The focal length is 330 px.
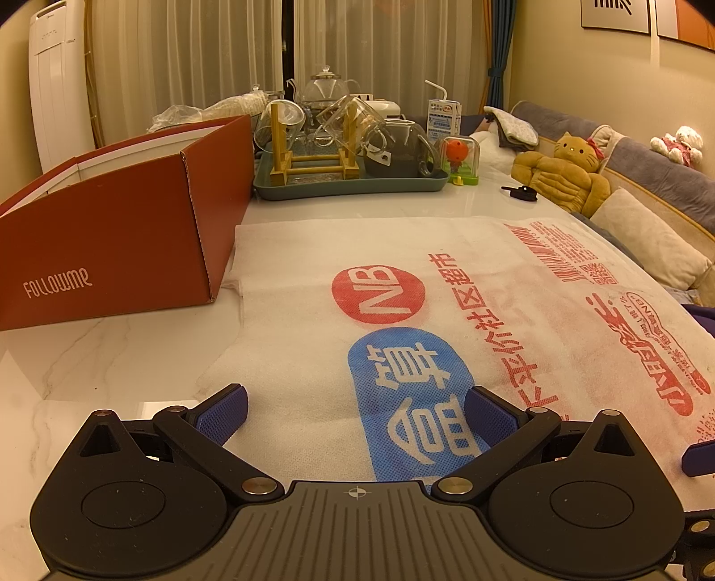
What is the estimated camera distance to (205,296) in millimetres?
212

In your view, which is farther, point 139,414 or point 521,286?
point 521,286

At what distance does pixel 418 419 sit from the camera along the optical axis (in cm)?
14.7

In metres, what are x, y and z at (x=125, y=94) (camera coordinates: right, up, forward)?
(-1.241, 1.139, 1.168)

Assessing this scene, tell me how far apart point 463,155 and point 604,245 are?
0.765 ft

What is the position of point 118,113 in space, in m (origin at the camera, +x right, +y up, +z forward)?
(-1.293, 1.055, 1.212)

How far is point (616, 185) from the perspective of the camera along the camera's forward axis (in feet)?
3.301

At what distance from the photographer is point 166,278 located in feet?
0.648

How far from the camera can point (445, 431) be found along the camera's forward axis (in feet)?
0.466

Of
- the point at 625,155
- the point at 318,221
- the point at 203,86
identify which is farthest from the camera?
the point at 203,86

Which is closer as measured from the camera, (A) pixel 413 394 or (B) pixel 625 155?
(A) pixel 413 394

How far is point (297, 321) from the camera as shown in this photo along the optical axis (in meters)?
0.204

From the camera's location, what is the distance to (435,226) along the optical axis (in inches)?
12.43

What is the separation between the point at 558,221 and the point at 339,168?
29.6cm

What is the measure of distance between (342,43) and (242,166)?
4.976 ft

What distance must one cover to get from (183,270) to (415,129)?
1.161ft

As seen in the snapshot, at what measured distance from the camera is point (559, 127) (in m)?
1.264
